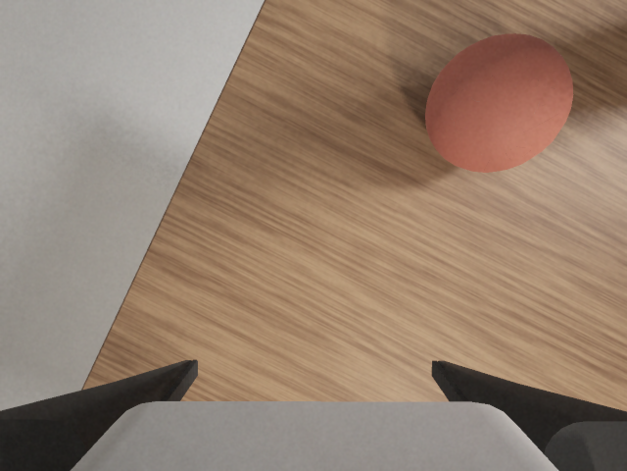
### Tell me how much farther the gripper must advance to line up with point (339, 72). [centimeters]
12cm

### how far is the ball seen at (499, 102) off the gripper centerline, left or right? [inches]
right: 3in

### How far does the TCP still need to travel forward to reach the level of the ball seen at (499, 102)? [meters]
0.05m

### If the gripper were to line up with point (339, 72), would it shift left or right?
right

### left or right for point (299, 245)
left

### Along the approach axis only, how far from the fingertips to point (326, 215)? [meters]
0.12m

